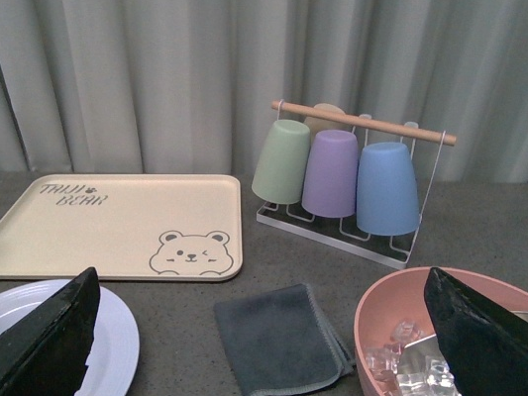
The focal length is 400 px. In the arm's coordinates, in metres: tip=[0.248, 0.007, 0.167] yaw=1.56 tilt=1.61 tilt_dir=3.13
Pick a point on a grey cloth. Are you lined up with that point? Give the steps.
Grey cloth: pixel (285, 351)
Spot straight below the gripper: below the image
Gap right in the image ≈ 0.052 m
Gap up in the image ≈ 0.210 m
Image right, in the arm's axes = (cos(yaw), sin(yaw)) = (cos(1.56), sin(1.56)) = (0.011, 1.000)
Image up, in the arm's axes = (-sin(yaw), cos(yaw)) = (-1.000, 0.011)
Move = gap right × image right + gap up × image up = 0.052 × (0.011, 1.000) + 0.210 × (-1.000, 0.011) = (-0.209, 0.054) m
Goal = tip + move = (0.248, 0.007) + (-0.209, 0.054) = (0.039, 0.061) m
Distance to move = √((-0.209)² + 0.054²) = 0.216 m
Lined up (within 0.02 m)? 0.216 ≥ 0.02, so no
